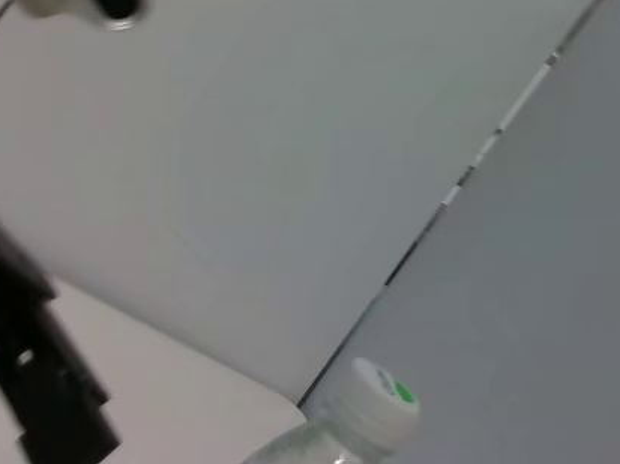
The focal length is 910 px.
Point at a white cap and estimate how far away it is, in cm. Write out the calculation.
Location: (370, 401)
Edge pixels: (341, 381), (412, 429)
Apparent size = sqrt((412 - 341)^2 + (429 - 381)^2) = 86 px
Physical size: about 3.0 cm
Distance from the camera = focal length * physical size / apparent size = 910 * 3.0 / 86 = 31.7 cm
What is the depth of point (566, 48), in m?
0.857
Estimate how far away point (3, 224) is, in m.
0.727
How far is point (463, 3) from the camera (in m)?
0.817
